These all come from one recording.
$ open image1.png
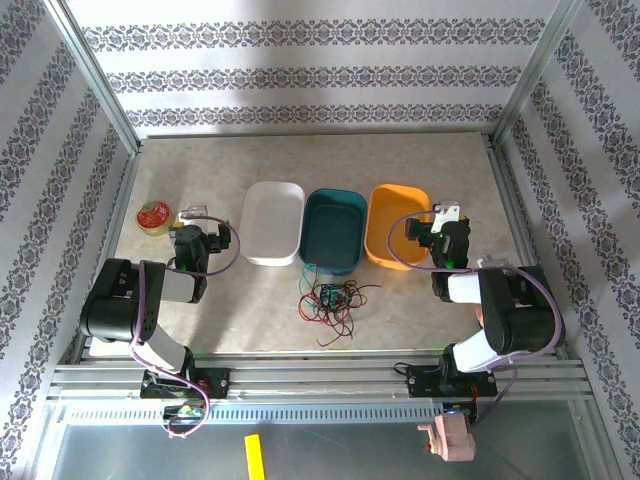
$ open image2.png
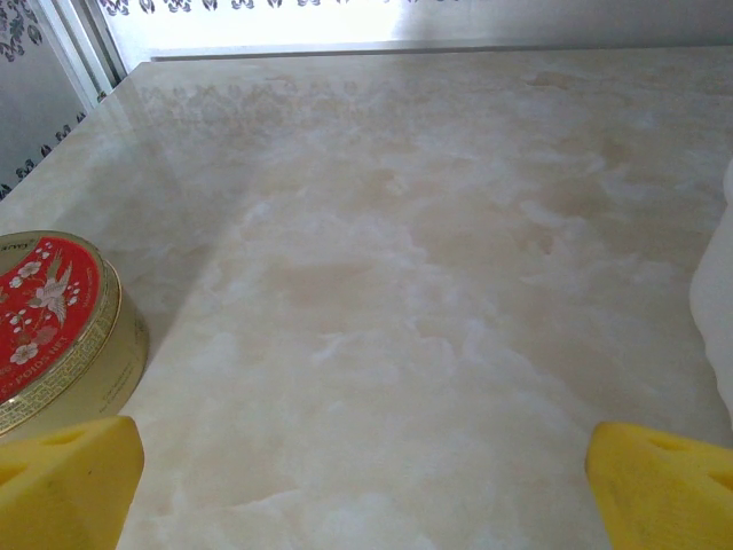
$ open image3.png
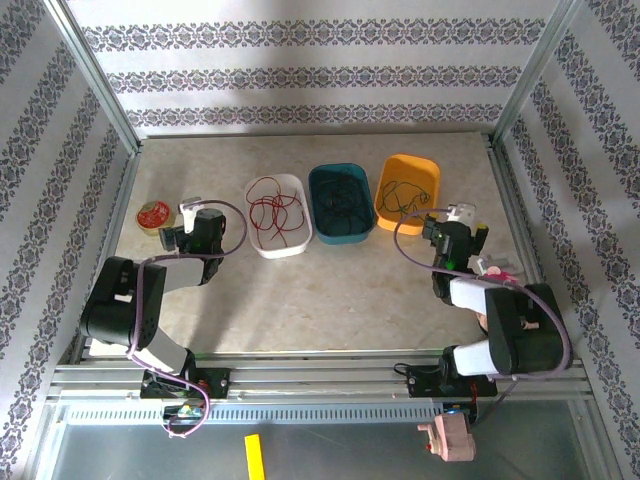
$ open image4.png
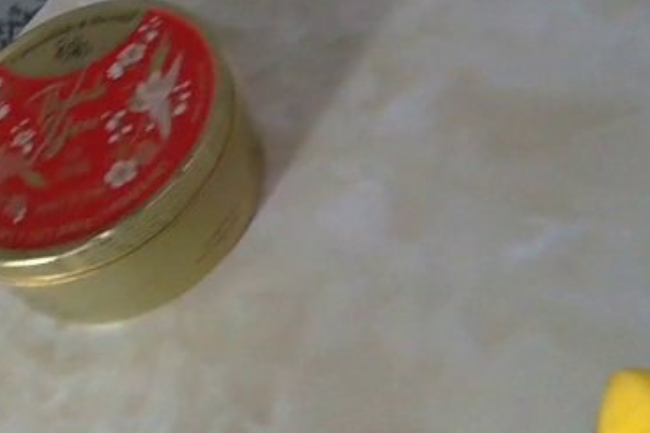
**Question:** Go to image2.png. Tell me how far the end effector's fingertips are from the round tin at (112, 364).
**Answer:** Approx. 123 mm

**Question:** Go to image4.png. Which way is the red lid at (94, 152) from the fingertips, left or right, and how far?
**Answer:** 43 mm left

